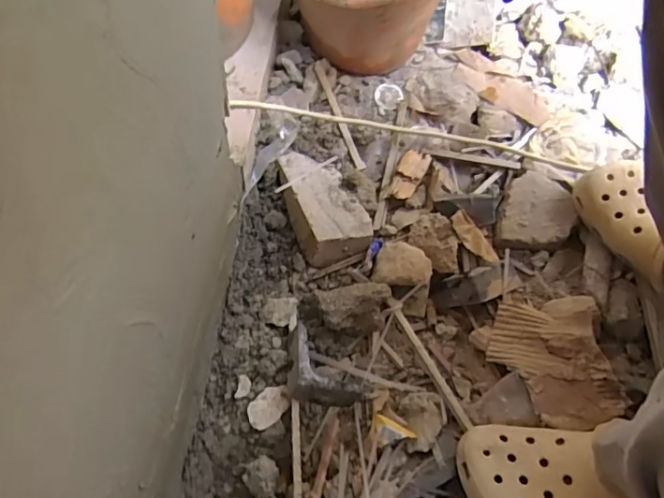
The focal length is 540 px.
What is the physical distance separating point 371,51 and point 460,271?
302mm

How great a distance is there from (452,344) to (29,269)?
48.9 centimetres

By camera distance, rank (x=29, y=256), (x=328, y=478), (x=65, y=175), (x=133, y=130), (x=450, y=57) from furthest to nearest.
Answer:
(x=450, y=57) > (x=328, y=478) > (x=133, y=130) > (x=65, y=175) > (x=29, y=256)

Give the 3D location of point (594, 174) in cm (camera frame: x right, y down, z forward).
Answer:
(29.1, -8.3, 60.6)

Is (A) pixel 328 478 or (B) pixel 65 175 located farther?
(A) pixel 328 478

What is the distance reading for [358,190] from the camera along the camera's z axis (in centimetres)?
65.1

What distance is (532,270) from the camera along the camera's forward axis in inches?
24.89

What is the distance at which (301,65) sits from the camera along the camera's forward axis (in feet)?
2.46

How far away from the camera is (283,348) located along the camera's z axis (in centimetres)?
58.7

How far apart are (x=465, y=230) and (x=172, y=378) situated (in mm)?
371

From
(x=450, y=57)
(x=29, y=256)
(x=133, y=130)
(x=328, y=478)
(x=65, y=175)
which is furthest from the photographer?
(x=450, y=57)

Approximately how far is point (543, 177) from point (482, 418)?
0.985 ft

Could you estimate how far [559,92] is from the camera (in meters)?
0.74

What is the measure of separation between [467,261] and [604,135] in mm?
251

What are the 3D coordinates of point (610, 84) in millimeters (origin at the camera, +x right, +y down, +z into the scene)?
(372, -220, 730)

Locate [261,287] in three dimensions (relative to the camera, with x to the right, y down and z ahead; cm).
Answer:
(-8.3, 4.6, 62.9)

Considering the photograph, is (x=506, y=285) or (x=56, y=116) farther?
(x=506, y=285)

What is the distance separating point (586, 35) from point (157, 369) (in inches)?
28.82

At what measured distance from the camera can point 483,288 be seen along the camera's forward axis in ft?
1.97

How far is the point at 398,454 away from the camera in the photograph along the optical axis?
536 mm

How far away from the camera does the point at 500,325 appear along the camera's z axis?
587 mm

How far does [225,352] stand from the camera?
596 millimetres

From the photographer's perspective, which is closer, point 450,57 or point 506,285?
point 506,285
